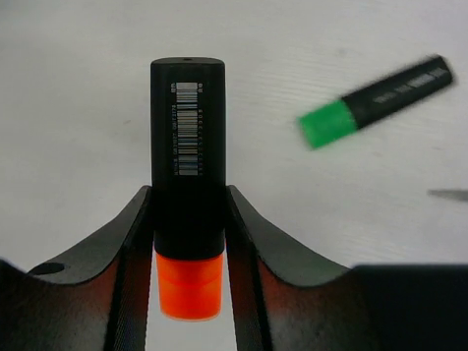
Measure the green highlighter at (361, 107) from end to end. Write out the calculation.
Physical size: about 10.5 cm
Edge pixels: (304, 135), (450, 66)
Size in the image = sqrt((450 - 304)^2 + (135 - 66)^2) = 161 px
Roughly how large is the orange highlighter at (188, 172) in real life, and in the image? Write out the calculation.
Physical size: about 9.6 cm
Edge pixels: (188, 57), (188, 320)
Size in the image = 320 - 57 = 263 px
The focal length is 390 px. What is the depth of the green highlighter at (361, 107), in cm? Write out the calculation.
Distance from the camera = focal length * physical size / size in the image = 390 * 10.5 / 161 = 25.4 cm
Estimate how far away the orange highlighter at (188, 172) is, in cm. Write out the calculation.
Distance from the camera = focal length * physical size / size in the image = 390 * 9.6 / 263 = 14.2 cm
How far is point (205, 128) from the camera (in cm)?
13.1
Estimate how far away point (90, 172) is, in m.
0.316
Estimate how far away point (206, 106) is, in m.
0.131
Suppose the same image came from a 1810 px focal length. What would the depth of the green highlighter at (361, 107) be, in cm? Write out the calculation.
Distance from the camera = focal length * physical size / size in the image = 1810 * 10.5 / 161 = 118.0 cm
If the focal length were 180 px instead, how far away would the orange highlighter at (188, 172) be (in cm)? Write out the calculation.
Distance from the camera = focal length * physical size / size in the image = 180 * 9.6 / 263 = 6.6 cm
